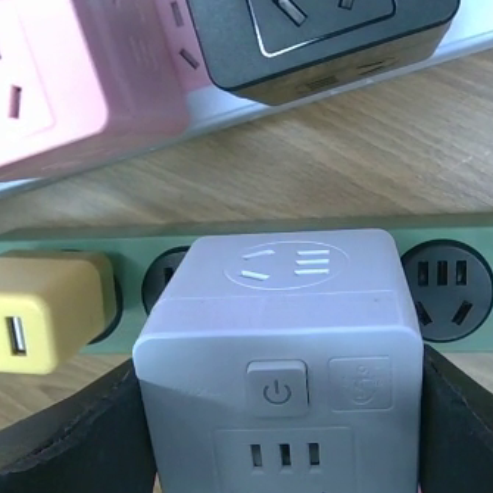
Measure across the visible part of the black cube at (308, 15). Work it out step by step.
Real size ~ 5.8 cm
Opposite edges: (190, 15), (454, 15)
Size in pixels = 454 - 190 = 264 px
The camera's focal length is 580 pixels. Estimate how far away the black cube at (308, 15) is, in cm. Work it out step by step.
Depth = focal length * real size / size in pixels = 580 * 5.8 / 264 = 12.7 cm
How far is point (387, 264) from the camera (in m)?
0.141
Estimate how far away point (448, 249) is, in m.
0.199
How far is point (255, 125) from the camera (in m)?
0.222
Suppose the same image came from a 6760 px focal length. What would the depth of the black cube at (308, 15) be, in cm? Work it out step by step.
Depth = focal length * real size / size in pixels = 6760 * 5.8 / 264 = 148.5 cm
